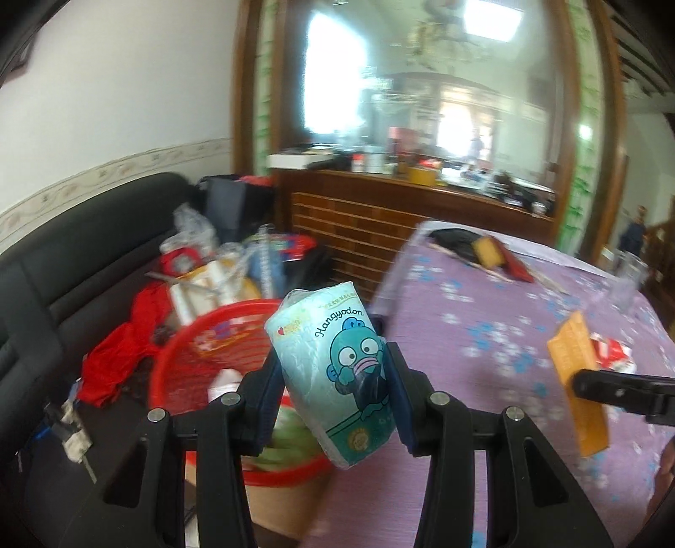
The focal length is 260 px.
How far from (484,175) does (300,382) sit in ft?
3.23

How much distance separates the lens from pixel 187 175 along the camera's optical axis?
3.712ft

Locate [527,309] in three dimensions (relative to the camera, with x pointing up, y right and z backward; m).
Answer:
(-0.049, 0.340, -0.366)

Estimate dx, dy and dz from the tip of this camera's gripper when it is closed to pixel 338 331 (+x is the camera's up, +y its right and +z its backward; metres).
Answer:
(0.013, 0.002, 0.021)

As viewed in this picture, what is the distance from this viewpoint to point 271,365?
0.10 m

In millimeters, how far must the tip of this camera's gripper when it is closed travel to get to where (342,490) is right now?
130

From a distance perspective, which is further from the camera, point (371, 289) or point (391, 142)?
point (371, 289)

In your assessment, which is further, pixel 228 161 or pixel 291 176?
pixel 228 161

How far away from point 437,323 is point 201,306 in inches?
25.52

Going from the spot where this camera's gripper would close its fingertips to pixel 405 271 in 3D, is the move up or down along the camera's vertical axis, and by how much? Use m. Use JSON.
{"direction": "up", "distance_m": 0.054}

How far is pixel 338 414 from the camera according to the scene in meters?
0.10

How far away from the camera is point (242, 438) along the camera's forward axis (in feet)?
0.21

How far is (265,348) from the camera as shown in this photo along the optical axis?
299mm

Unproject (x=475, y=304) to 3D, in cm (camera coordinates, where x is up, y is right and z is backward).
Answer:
(-3.7, 22.5, -37.3)

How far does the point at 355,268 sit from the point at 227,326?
0.86 m

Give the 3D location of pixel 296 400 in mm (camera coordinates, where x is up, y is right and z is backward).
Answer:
(-51, -17, -103)

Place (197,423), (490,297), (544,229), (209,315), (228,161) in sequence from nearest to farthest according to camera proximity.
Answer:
1. (197,423)
2. (209,315)
3. (490,297)
4. (544,229)
5. (228,161)

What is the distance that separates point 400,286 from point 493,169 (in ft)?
2.63

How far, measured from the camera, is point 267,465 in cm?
21.7

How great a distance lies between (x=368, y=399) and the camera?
0.10 meters

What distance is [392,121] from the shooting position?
36.78 inches

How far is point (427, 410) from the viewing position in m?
0.07

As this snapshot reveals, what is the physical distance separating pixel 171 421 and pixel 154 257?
3.233 ft

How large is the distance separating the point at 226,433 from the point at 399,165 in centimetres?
103.5

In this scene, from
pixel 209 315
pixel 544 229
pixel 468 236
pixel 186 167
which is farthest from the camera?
pixel 186 167

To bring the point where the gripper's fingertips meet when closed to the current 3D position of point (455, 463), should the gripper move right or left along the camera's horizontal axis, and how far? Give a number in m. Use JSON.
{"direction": "right", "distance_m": 0.031}
